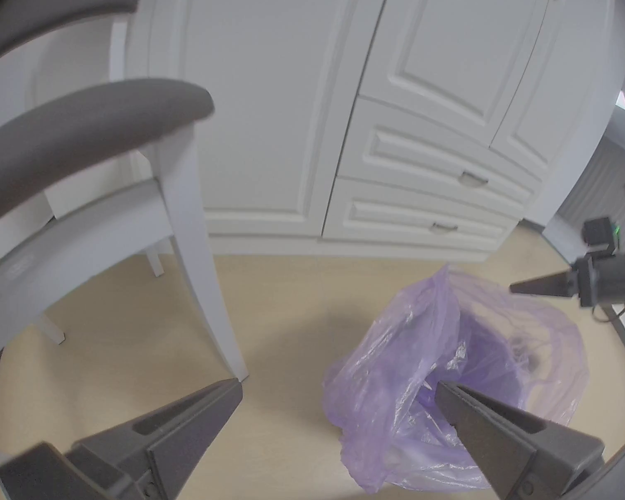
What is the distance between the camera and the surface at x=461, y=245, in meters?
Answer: 0.71
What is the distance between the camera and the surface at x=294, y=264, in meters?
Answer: 0.63
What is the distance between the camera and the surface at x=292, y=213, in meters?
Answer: 0.55
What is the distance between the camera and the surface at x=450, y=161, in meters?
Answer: 0.48
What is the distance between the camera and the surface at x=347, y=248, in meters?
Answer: 0.66
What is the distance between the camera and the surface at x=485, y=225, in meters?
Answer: 0.64
